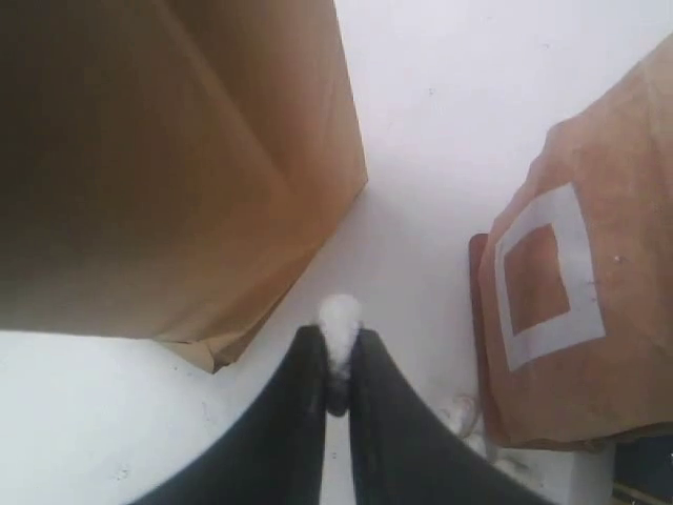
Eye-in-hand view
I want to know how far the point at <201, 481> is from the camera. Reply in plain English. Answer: Roughly 6.3 cm.
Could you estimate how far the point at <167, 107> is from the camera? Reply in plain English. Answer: Roughly 11.3 cm from the viewpoint.
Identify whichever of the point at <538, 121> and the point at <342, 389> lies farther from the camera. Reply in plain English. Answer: The point at <538, 121> is further away.
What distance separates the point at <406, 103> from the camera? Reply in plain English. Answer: The depth is 37.6 cm.
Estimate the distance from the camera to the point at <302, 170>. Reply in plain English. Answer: The depth is 20.4 cm.
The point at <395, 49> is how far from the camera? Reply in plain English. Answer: That's 39.8 cm.
